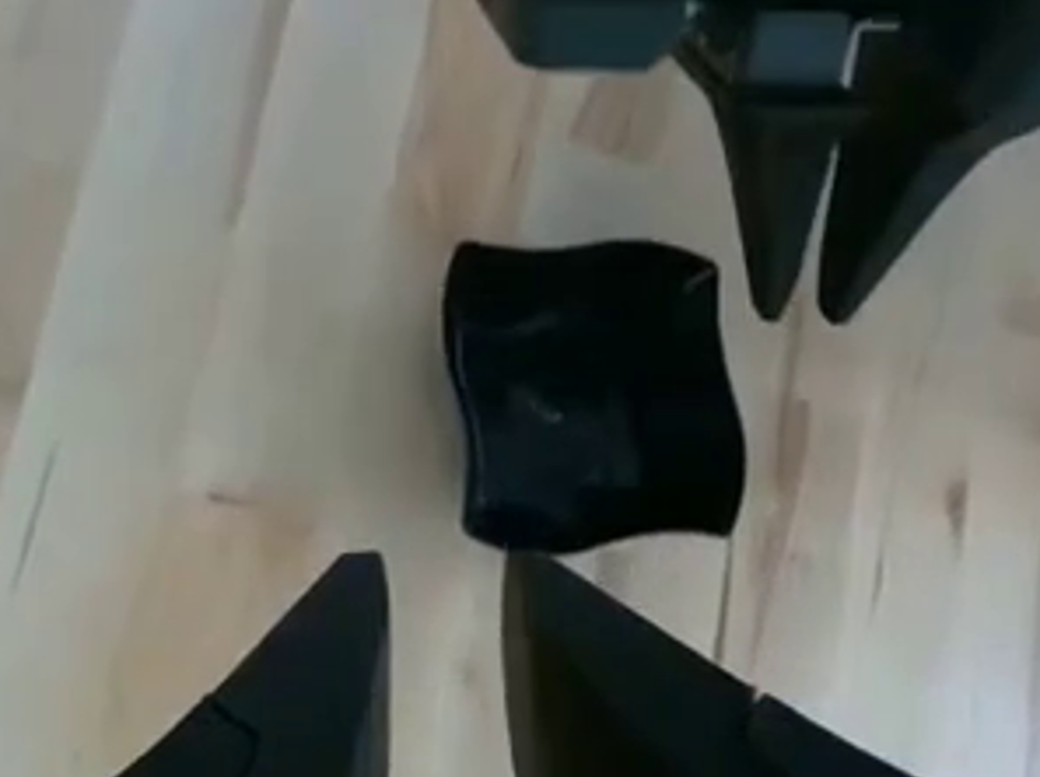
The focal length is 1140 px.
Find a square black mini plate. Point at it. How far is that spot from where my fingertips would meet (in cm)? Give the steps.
Where the fingertips would meet: pixel (471, 614), depth ≈ 10.9 cm
Square black mini plate: pixel (597, 435), depth ≈ 34.4 cm
Ahead = object depth - fingertip depth = 34.4 - 10.9 = 23.5 cm
Right of the fingertips ≈ 6.1 cm
Down from the fingertips ≈ -1.4 cm
Straight-line distance = sqrt(ahead^2 + right^2 + down^2) = sqrt(23.5^2 + 6.1^2 + (-1.4)^2) = 24.3 cm
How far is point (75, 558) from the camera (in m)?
0.312
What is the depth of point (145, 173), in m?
0.334
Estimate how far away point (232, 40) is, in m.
0.348
